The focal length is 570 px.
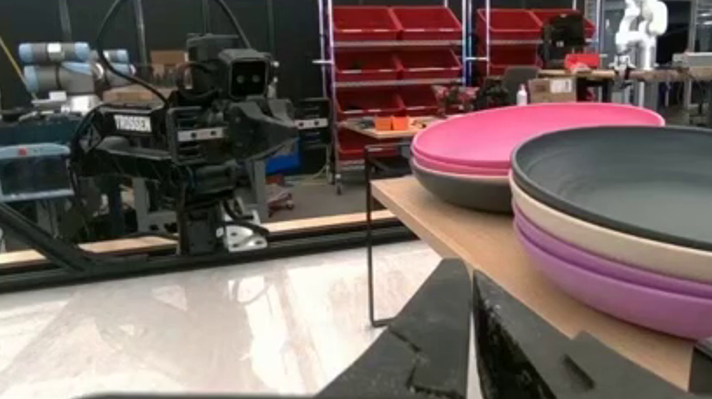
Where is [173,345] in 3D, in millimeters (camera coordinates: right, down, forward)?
(-168, 136, 543)

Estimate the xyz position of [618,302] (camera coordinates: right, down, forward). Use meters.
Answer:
(0.103, 0.041, 0.215)

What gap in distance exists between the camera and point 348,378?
0.210 feet

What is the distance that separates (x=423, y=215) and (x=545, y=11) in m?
4.566

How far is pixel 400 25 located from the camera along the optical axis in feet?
12.795

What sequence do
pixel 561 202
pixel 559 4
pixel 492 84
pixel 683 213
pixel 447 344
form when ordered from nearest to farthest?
pixel 447 344 < pixel 561 202 < pixel 683 213 < pixel 492 84 < pixel 559 4

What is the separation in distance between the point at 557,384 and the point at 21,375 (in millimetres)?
554

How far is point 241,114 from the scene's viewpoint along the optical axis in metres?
0.590

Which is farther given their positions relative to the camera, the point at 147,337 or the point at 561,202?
the point at 147,337

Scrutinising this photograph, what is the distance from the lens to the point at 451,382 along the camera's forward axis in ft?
0.203

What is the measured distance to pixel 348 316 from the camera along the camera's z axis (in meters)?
0.580

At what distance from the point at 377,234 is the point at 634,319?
0.588 metres

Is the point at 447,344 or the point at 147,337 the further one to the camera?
the point at 147,337

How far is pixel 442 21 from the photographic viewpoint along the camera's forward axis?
3979 mm

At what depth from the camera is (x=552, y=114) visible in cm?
49.6

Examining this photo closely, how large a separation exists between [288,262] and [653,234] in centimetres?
58.7

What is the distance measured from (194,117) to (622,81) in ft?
10.647

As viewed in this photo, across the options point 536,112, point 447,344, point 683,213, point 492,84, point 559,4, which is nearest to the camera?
point 447,344

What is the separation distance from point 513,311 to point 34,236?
28.56 inches

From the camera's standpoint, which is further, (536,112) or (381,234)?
(381,234)

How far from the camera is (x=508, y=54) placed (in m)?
4.371

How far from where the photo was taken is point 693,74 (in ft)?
10.384

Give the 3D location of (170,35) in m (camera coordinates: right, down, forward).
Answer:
(-1.188, -1.058, 3.710)
